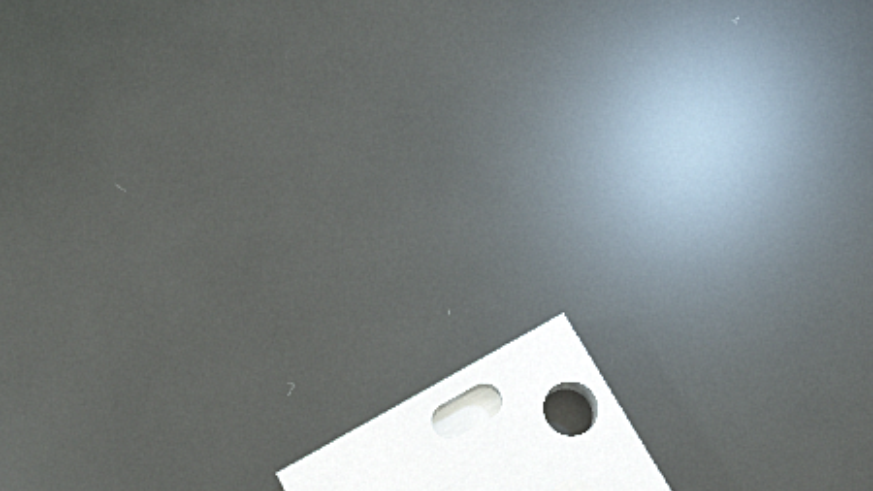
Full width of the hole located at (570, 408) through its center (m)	0.019 m
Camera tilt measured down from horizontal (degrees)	72°
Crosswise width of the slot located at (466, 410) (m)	0.012 m
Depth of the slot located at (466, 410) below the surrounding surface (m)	0.010 m
